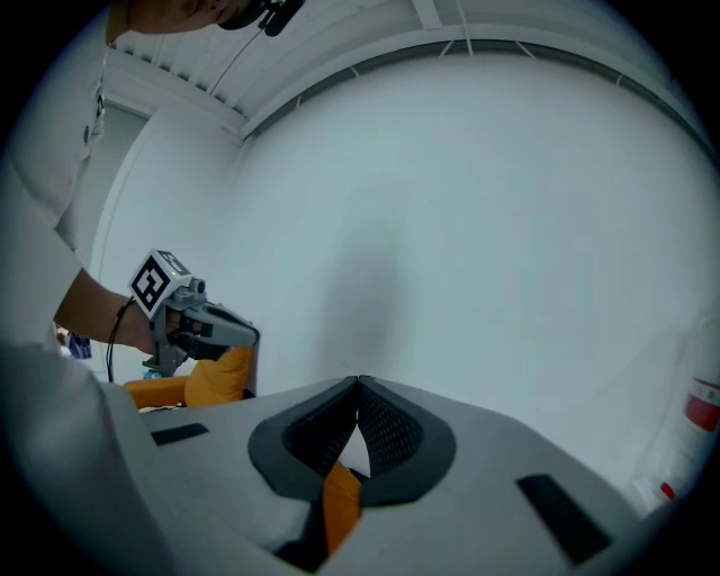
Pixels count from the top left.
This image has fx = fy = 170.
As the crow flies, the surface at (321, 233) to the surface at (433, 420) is 0.650 meters.
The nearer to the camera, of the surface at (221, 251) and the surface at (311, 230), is the surface at (311, 230).
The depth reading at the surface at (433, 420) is 0.058 meters.
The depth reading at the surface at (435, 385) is 0.375 meters.
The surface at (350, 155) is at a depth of 0.616 meters.
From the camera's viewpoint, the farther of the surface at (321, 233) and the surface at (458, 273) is the surface at (321, 233).
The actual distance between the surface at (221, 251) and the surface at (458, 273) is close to 1.583 meters.
